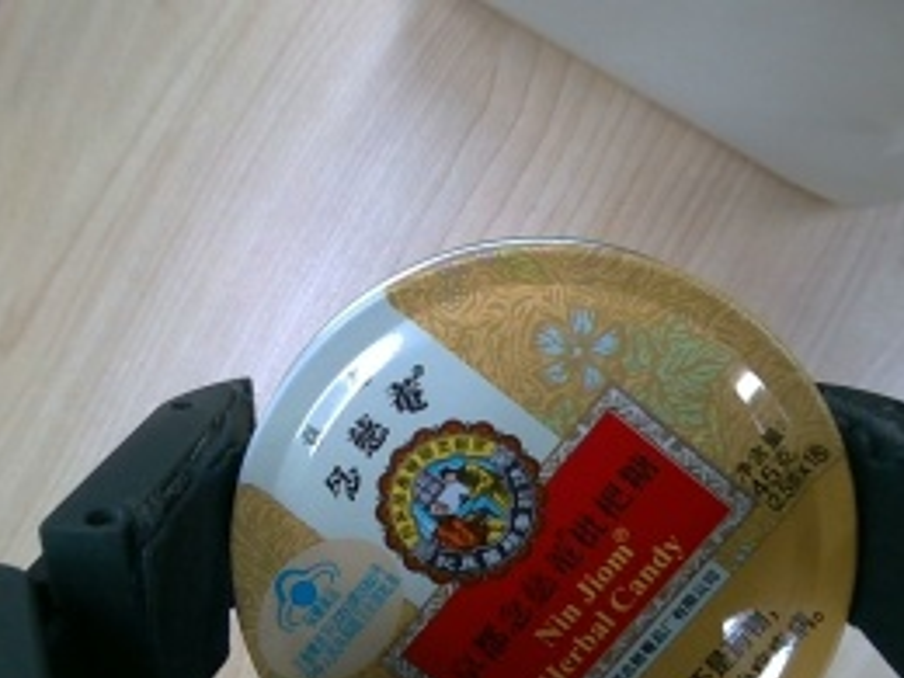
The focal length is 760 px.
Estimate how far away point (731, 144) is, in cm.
20.6
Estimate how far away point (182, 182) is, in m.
0.226
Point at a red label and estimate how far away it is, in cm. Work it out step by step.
Pixel: (509, 644)
Edges: (528, 550), (624, 631)
Span in pixels = √((624 − 528)² + (631 − 550)²) = 126 px
Physical span ≈ 1.4 cm
Depth = focal length × physical span / span in pixels = 760 × 1.4 / 126 = 8.4 cm
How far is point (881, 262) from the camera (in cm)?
21.2
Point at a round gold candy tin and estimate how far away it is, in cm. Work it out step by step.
Pixel: (547, 519)
Edges: (234, 535), (853, 535)
Span in pixels = 853 − 234 = 619 px
Physical span ≈ 6.9 cm
Depth = focal length × physical span / span in pixels = 760 × 6.9 / 619 = 8.5 cm
